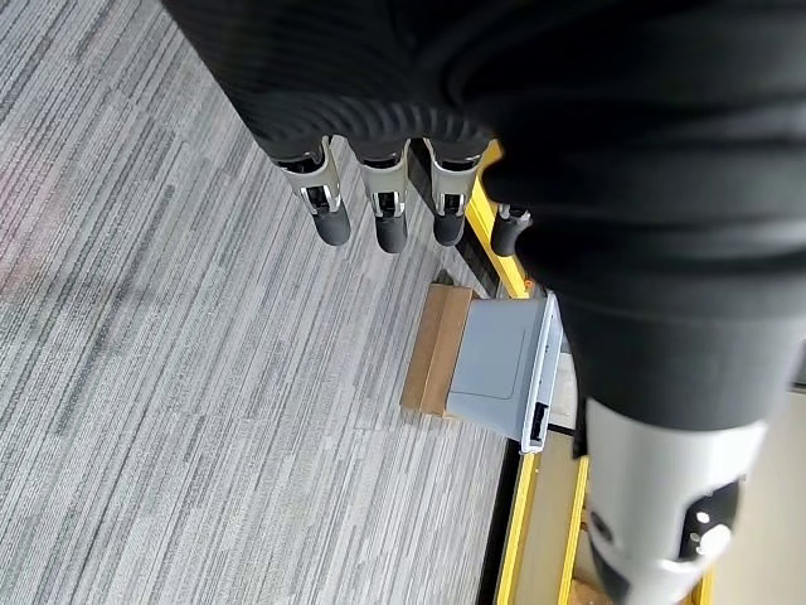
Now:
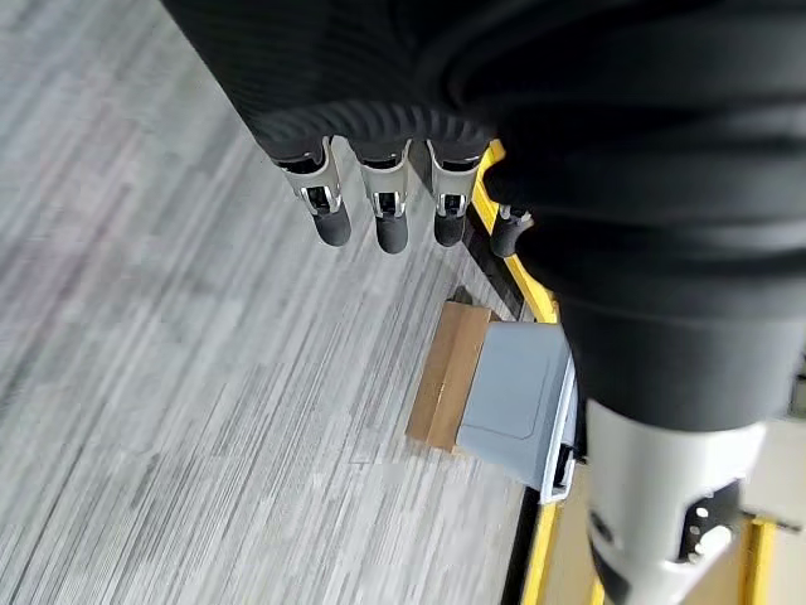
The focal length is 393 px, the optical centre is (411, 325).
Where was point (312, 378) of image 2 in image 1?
[322, 353]
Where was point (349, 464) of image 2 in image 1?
[354, 429]
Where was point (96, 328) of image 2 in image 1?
[153, 308]
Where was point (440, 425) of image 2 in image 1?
[431, 393]
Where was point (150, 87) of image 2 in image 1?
[189, 103]
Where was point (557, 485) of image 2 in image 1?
[534, 438]
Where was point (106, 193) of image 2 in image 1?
[158, 194]
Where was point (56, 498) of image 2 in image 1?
[125, 452]
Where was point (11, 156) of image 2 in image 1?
[86, 165]
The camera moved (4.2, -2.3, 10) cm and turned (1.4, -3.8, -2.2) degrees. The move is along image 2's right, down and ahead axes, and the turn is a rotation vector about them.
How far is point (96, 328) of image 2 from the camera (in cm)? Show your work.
Same point in image 1: (153, 308)
Lens distortion: small
Corrected for the turn = (153, 308) rotated by (-1.4, 3.8, 2.2) degrees = (190, 309)
Disparity in x = 190 - 96 = 94 px
Pixels from centre = 190 - 411 = -221 px
Depth = (focal length * move right - pixels from centre * move ahead) / disparity = (393 * 4.2 - (-221) * 10) / 94 = (1650.6 - (-2210)) / 94 = 3860.6 / 94 = 41.1 cm
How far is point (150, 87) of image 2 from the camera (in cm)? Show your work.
Same point in image 1: (189, 103)
Lens distortion: small
Corrected for the turn = (189, 103) rotated by (-1.4, 3.8, 2.2) degrees = (233, 115)
Disparity in x = 233 - 150 = 83 px
Pixels from centre = 233 - 411 = -178 px
Depth = (focal length * move right - pixels from centre * move ahead) / disparity = (393 * 4.2 - (-178) * 10) / 83 = (1650.6 - (-1780)) / 83 = 3430.6 / 83 = 41.3 cm
